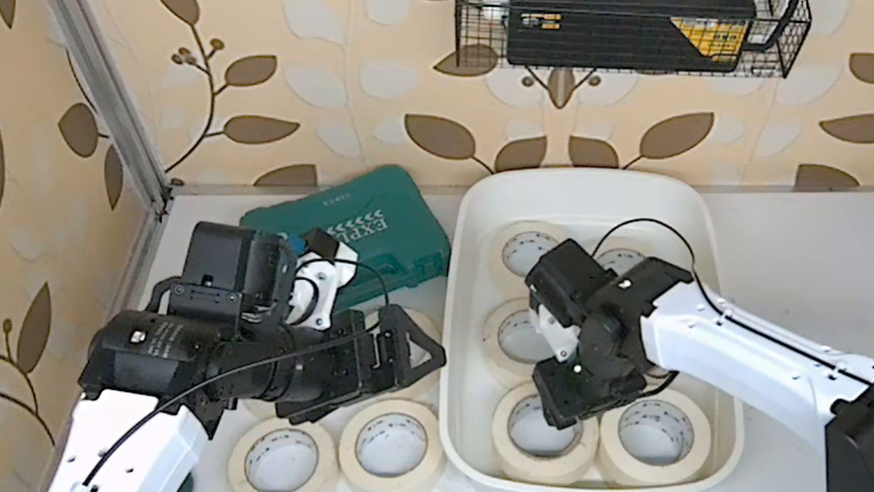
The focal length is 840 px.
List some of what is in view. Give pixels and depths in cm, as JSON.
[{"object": "black yellow box", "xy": [728, 7], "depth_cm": 84.9}]
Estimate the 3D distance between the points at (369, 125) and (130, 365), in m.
0.729
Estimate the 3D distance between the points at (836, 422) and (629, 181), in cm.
63.2
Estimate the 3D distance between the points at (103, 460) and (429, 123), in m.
0.791
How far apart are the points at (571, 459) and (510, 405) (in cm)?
9.1
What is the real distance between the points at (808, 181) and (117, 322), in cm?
103.5
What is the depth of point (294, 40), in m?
1.074
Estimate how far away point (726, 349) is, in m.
0.617
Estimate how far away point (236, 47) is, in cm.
108.4
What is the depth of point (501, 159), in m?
1.230
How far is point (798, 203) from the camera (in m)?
1.230
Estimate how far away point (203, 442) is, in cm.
50.4
